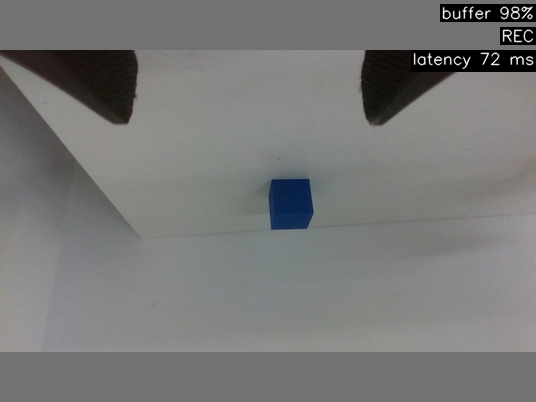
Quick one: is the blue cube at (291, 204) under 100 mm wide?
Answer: yes
